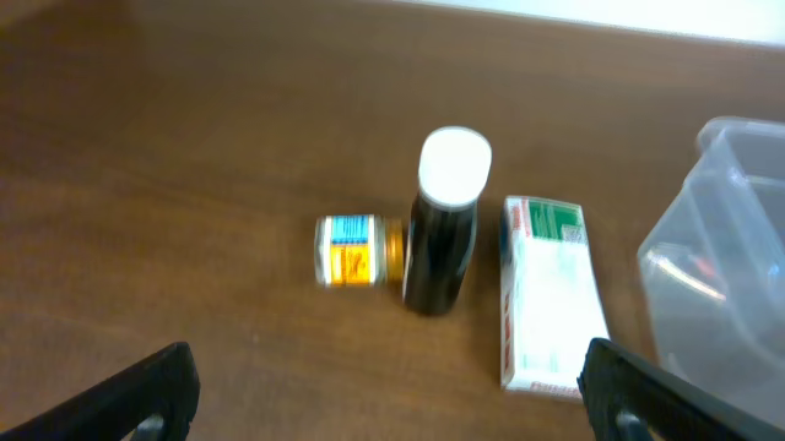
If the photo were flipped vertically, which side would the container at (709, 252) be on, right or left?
right
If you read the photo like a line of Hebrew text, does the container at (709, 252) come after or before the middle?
before
